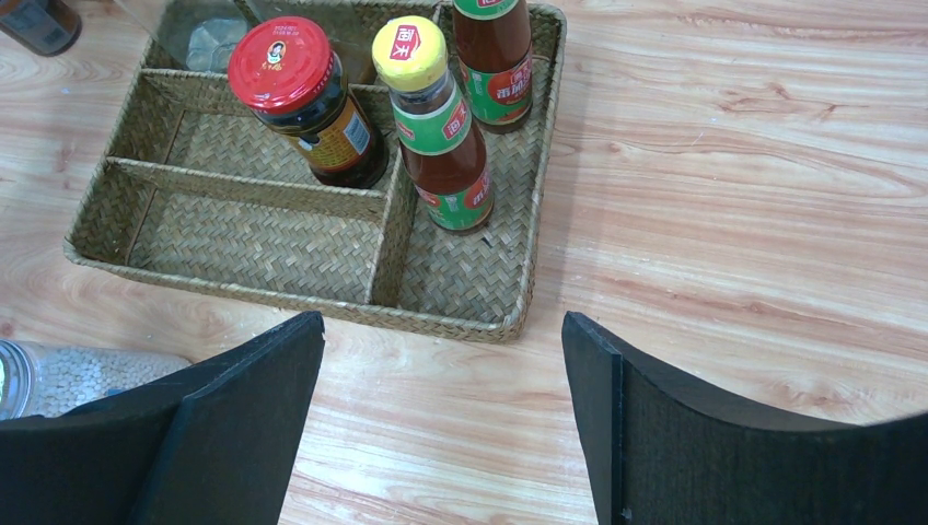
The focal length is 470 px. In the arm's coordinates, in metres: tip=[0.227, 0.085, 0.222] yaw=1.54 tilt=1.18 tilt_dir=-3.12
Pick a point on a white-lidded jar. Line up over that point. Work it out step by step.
White-lidded jar: at (56, 377)
Spot straight below the gripper: (489, 372)
Gap right in the image ≈ -0.242 m
Gap up in the image ≈ -0.009 m
Image right, in the arm's axes = (cos(yaw), sin(yaw)) = (cos(1.54), sin(1.54)) = (0.031, 1.000)
Image up, in the arm's axes = (-sin(yaw), cos(yaw)) = (-1.000, 0.031)
Move = gap right × image right + gap up × image up = -0.242 × (0.031, 1.000) + (-0.009) × (-1.000, 0.031) = (0.001, -0.242) m
Target = tip + move = (0.227, 0.085) + (0.001, -0.242) = (0.228, -0.157) m
Distance to move = √(0.001² + (-0.242)²) = 0.242 m
Lined up already (within 0.02 m)? 0.242 ≥ 0.02, so no
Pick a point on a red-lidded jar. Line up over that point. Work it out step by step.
Red-lidded jar: at (288, 79)
Spot straight below the gripper: (489, 372)
Gap right in the image ≈ -0.106 m
Gap up in the image ≈ 0.159 m
Image right, in the arm's axes = (cos(yaw), sin(yaw)) = (cos(1.54), sin(1.54)) = (0.031, 1.000)
Image up, in the arm's axes = (-sin(yaw), cos(yaw)) = (-1.000, 0.031)
Move = gap right × image right + gap up × image up = -0.106 × (0.031, 1.000) + 0.159 × (-1.000, 0.031) = (-0.162, -0.101) m
Target = tip + move = (0.227, 0.085) + (-0.162, -0.101) = (0.065, -0.016) m
Distance to move = √((-0.162)² + (-0.101)²) = 0.191 m
Lined up already (within 0.02 m)? 0.191 ≥ 0.02, so no
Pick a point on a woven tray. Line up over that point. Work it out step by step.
Woven tray: at (210, 218)
Spot straight below the gripper: (489, 372)
Gap right in the image ≈ -0.246 m
Gap up in the image ≈ 0.135 m
Image right, in the arm's axes = (cos(yaw), sin(yaw)) = (cos(1.54), sin(1.54)) = (0.031, 1.000)
Image up, in the arm's axes = (-sin(yaw), cos(yaw)) = (-1.000, 0.031)
Move = gap right × image right + gap up × image up = -0.246 × (0.031, 1.000) + 0.135 × (-1.000, 0.031) = (-0.143, -0.242) m
Target = tip + move = (0.227, 0.085) + (-0.143, -0.242) = (0.084, -0.157) m
Distance to move = √((-0.143)² + (-0.242)²) = 0.281 m
Lined up already (within 0.02 m)? 0.281 ≥ 0.02, so no
